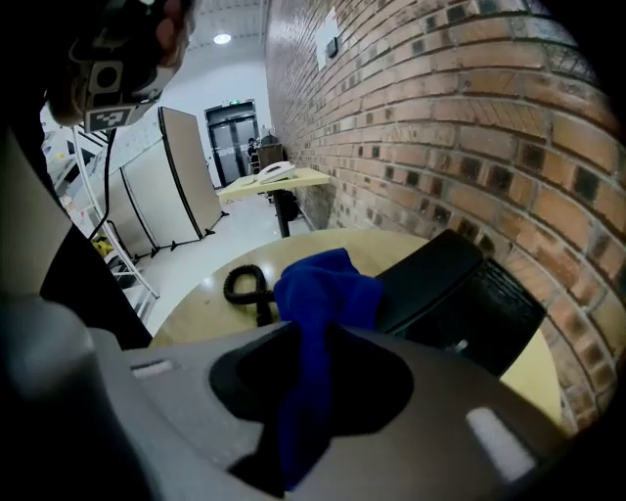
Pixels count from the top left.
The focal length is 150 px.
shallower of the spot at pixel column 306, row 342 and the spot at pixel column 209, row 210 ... the spot at pixel column 306, row 342
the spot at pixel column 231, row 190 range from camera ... 70.8cm
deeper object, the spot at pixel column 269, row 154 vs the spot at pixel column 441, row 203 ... the spot at pixel column 269, row 154
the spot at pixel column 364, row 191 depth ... 58.5cm
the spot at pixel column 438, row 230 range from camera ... 30.7cm
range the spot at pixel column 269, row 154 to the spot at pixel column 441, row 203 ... 259.6cm
